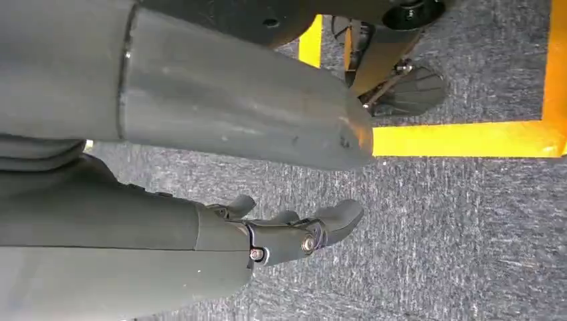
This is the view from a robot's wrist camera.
Q1. camera to the point at (x=428, y=71) distance pls
I need it in millimeters. No need to be exact.
A1. 594

Q2. What is the distance between the camera and the point at (x=448, y=265) (millimeters)? No need to be exact.
A2. 561

Q3. depth from camera for the point at (x=540, y=254)
I need it in millimeters. No need to be exact.
A3. 485

Q4. Is the distance from the camera to the point at (x=394, y=210) greater than the distance to the point at (x=390, y=57)?
A4. yes

Q5. how far away is the point at (x=512, y=25) from the camera in this shot
I need it in millimeters. No need to be exact.
A5. 529

Q6. How far into the scene is the point at (x=392, y=241), counting from the camera (millimeters)? No need to be exact.
A6. 627

Q7. how far is the point at (x=448, y=265) from the point at (x=428, y=71) in real life
I need it in millimeters. No need to be exact.
A7. 392

